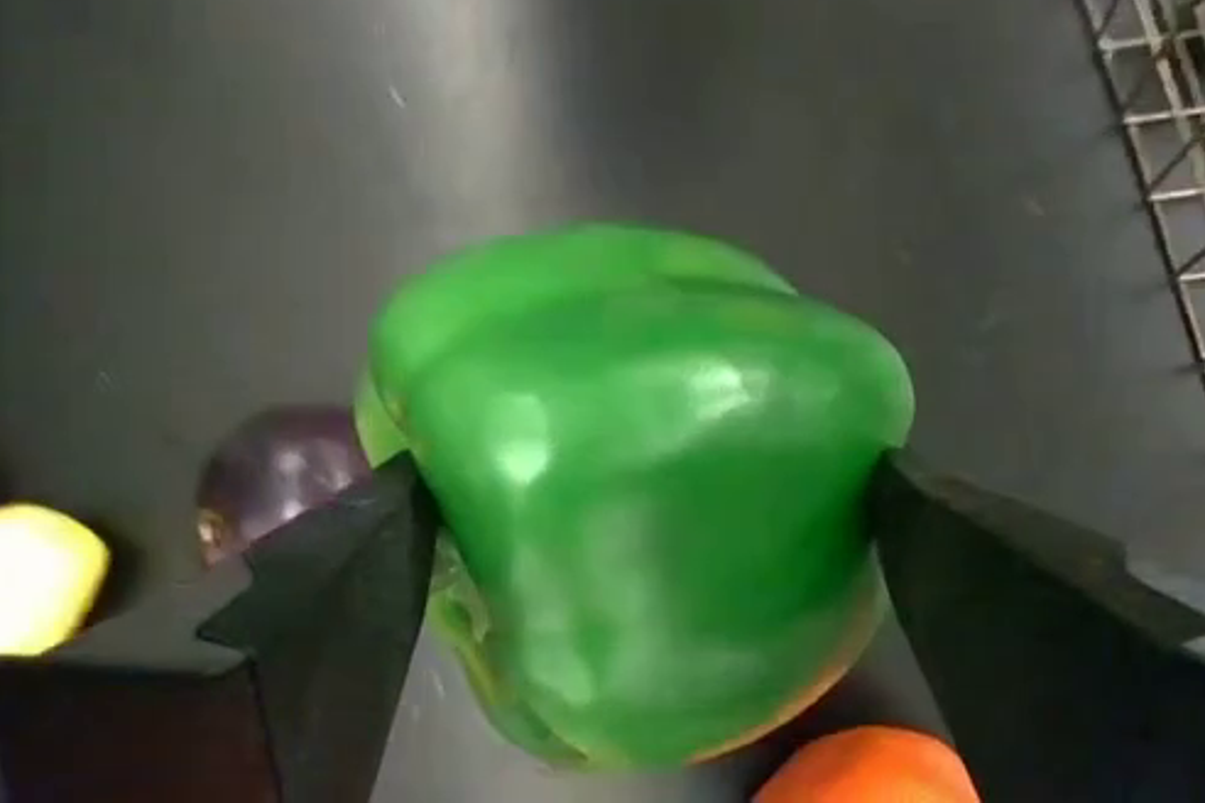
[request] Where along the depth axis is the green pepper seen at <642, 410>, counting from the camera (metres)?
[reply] 0.090 metres
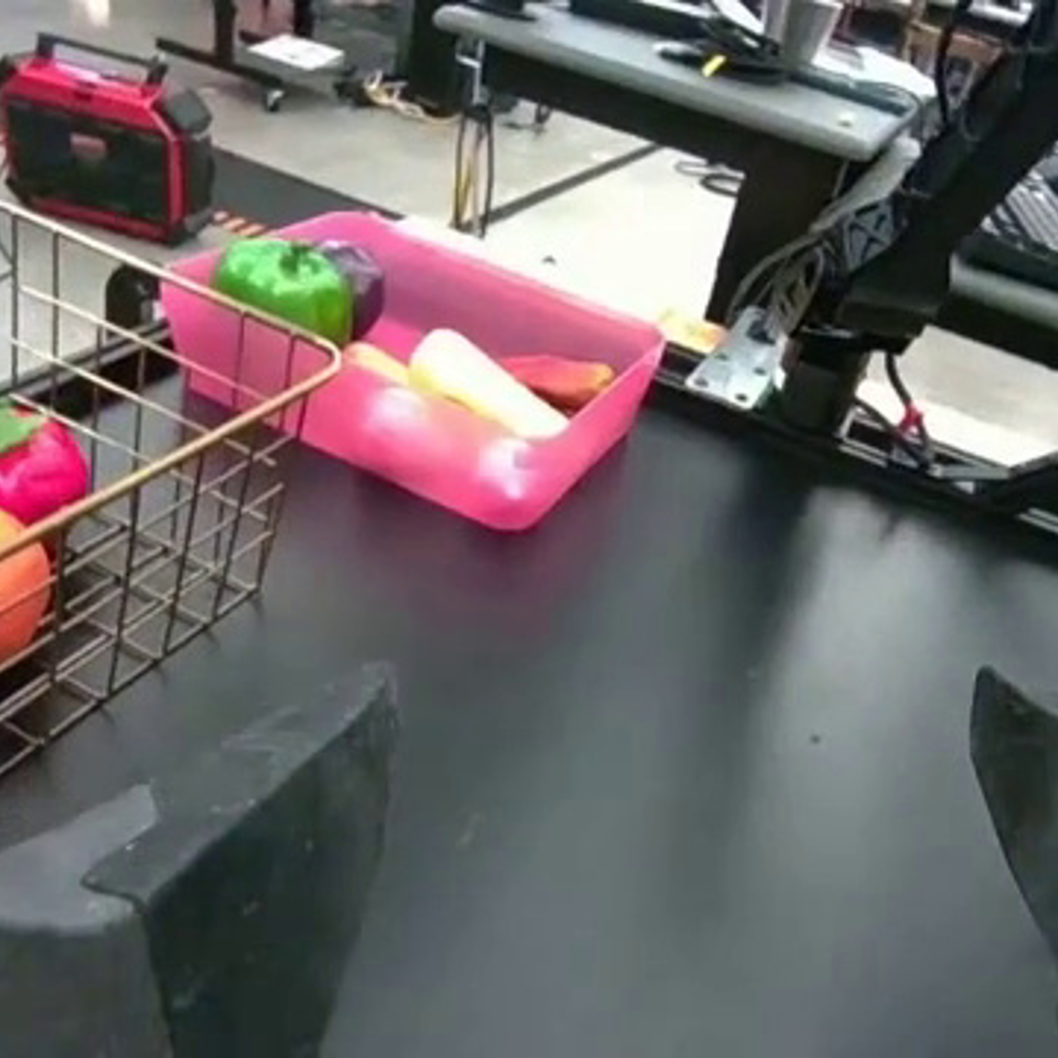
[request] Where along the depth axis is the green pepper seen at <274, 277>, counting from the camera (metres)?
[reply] 0.535 metres
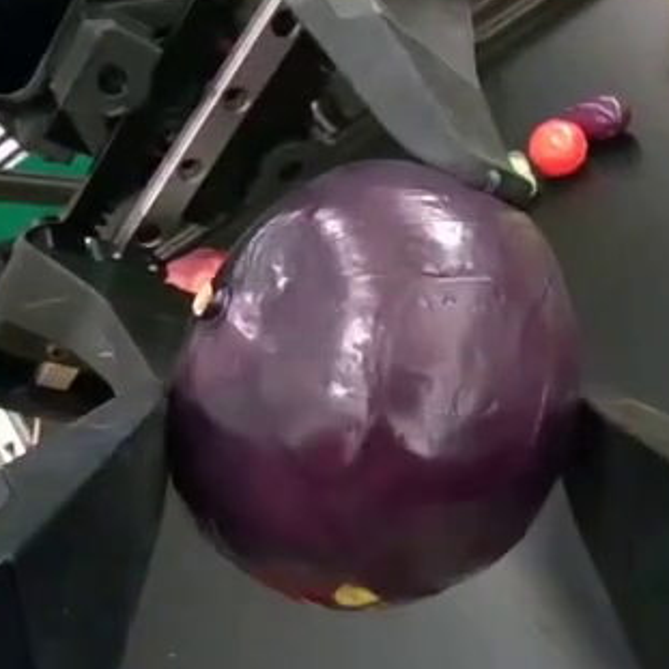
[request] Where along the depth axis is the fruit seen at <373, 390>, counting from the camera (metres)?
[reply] 0.083 metres
